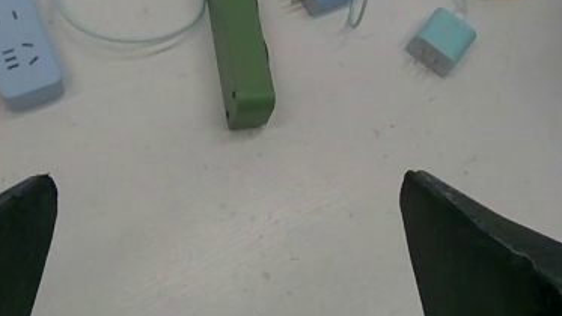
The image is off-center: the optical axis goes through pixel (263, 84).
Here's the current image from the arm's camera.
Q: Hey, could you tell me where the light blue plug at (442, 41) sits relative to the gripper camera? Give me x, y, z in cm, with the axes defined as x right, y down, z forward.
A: (14.9, -3.6, 48.7)
